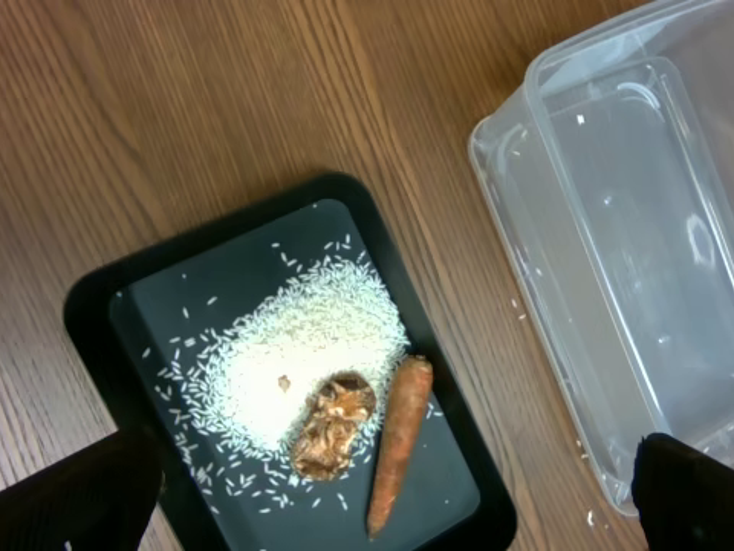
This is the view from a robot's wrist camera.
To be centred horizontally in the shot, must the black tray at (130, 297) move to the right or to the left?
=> Right.
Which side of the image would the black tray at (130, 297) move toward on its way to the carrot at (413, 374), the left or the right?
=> Right.
